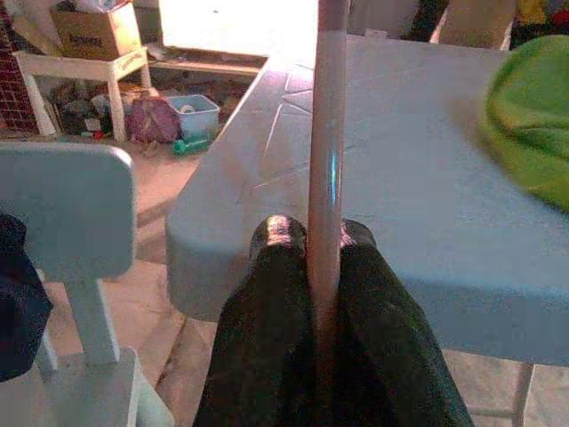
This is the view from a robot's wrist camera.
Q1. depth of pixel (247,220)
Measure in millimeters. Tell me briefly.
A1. The camera is separated from pixel (247,220) by 140 mm.

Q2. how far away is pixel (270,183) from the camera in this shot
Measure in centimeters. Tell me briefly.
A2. Measured from the camera, pixel (270,183) is 16.5 cm away.

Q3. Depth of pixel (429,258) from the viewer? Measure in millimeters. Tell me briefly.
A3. Looking through the camera, pixel (429,258) is about 131 mm away.

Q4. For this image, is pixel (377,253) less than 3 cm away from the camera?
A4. No

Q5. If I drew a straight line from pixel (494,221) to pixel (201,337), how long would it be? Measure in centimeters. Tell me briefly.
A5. A string stretched from pixel (494,221) to pixel (201,337) would measure 91.5 cm.

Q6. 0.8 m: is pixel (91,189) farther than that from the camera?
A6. No

